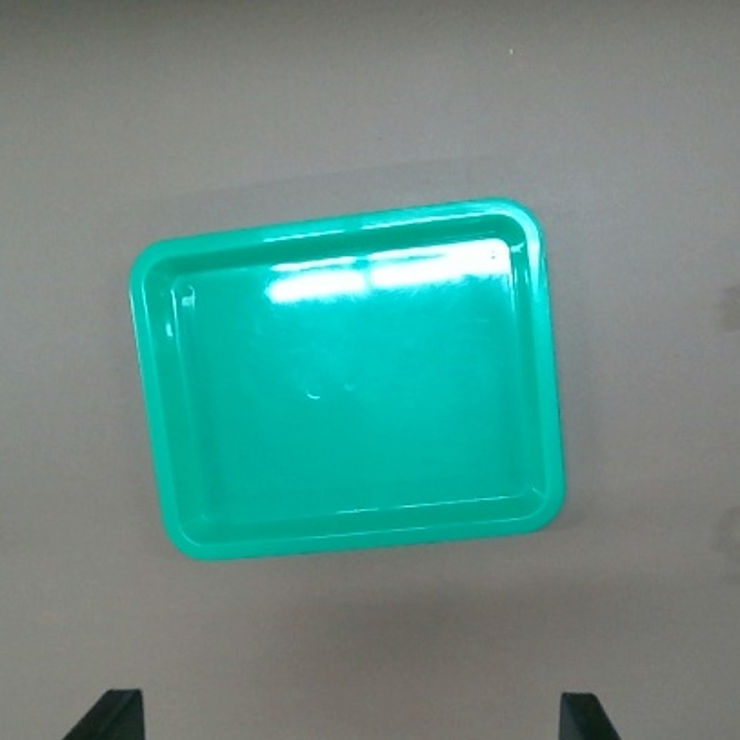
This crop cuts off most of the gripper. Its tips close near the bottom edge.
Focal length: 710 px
[request] Is the pointing axis of your fingers within 0.04 meters of the green tray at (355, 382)? (Y/N)
[reply] N
[request] If we only count the gripper's forward direction, how far is the green tray from the fingertips (metres)?
[reply] 0.433 meters
